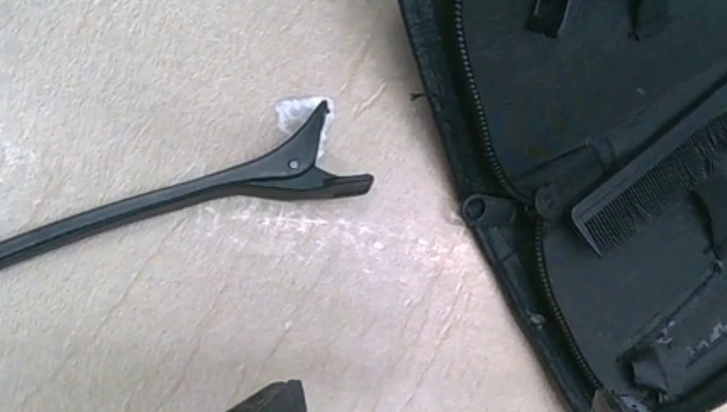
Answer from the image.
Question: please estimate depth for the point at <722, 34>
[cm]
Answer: 25.0 centimeters from the camera.

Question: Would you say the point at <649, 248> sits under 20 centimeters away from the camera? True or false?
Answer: False.

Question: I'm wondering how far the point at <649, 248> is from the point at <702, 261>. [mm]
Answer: 23 millimeters or so.

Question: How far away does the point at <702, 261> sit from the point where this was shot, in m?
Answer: Approximately 0.243 meters.

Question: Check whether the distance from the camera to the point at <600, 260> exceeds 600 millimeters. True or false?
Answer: False.

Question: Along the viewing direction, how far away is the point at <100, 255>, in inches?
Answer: Looks like 7.8 inches.

